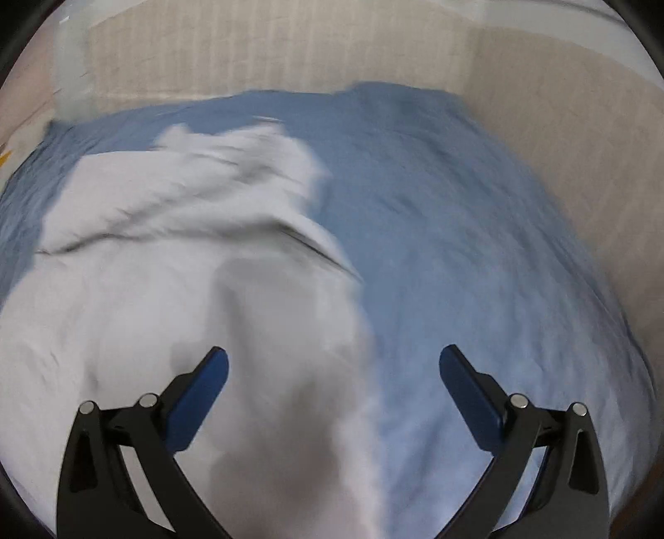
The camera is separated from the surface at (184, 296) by 196mm.
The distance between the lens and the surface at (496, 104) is 684mm.
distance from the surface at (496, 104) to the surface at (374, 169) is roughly 767mm
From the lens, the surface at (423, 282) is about 283mm away.
